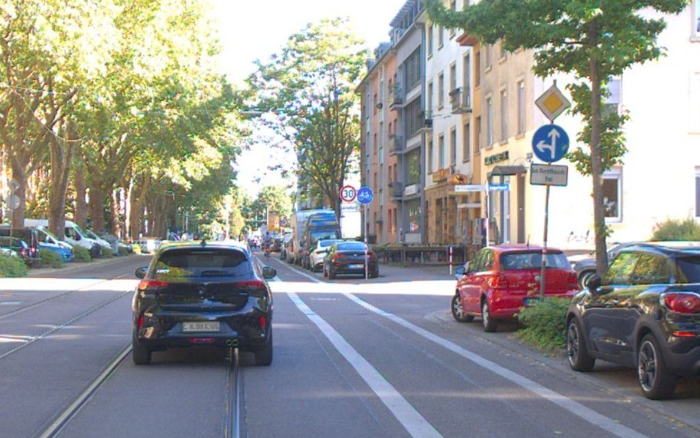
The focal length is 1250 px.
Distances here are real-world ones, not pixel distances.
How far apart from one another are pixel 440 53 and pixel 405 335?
47.1 meters

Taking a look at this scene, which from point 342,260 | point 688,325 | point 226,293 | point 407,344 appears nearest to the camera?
point 688,325

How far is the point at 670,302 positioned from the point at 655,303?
330 mm

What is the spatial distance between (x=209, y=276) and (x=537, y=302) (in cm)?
849

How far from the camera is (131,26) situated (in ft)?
165

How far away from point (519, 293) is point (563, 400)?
8630 mm

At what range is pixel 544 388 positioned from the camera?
13.8 meters

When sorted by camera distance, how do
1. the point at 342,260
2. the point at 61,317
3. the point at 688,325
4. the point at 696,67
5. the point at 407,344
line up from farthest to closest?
1. the point at 342,260
2. the point at 696,67
3. the point at 61,317
4. the point at 407,344
5. the point at 688,325

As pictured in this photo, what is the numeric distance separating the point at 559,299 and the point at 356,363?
6.48 m

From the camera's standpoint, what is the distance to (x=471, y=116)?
2317 inches

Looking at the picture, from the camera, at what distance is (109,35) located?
45626 millimetres

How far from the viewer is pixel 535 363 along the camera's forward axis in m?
17.1

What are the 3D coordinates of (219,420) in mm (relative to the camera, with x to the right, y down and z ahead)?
(-1111, 1627, 10569)

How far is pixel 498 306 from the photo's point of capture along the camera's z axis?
2141 cm

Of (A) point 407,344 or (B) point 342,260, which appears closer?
(A) point 407,344

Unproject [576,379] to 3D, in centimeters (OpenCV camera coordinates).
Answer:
(267, 181, 1504)

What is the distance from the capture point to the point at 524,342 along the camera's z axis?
19.6 metres

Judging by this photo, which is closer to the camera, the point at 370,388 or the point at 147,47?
the point at 370,388

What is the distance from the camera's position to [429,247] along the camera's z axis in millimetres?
66931

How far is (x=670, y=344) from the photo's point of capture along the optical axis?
12.8 m

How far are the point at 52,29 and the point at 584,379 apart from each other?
1285 inches

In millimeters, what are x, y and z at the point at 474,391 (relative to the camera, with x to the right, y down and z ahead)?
(1321, 1742, 13413)

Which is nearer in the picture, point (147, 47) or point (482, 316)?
point (482, 316)
